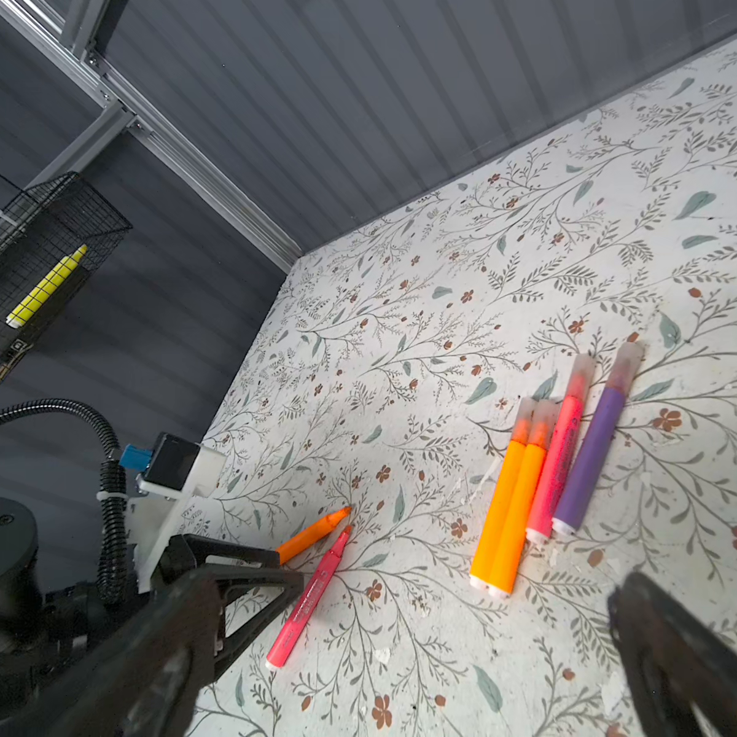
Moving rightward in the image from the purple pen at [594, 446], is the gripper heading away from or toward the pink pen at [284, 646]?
Away from
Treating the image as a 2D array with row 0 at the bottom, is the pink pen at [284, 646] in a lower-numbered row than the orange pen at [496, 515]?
Yes
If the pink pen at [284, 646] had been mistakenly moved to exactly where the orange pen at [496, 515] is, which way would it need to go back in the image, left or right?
Left
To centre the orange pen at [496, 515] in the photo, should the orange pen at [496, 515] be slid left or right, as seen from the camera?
Left
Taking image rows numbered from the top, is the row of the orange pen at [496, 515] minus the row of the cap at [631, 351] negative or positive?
Positive
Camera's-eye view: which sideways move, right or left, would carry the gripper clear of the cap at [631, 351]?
Left
